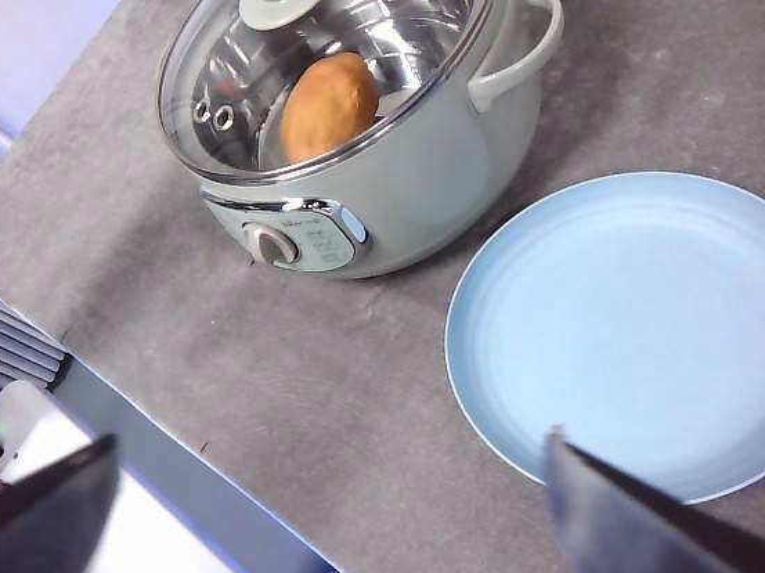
Which of the plate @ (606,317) and the lid @ (231,72) has the smaller distance to the fingertips? plate
What is the depth gap between the gripper fingertips and the potato, along the approach direction only (mm)? A rough figure will do. 330
To aim at the potato, must I shift up or down in what my camera sees? up
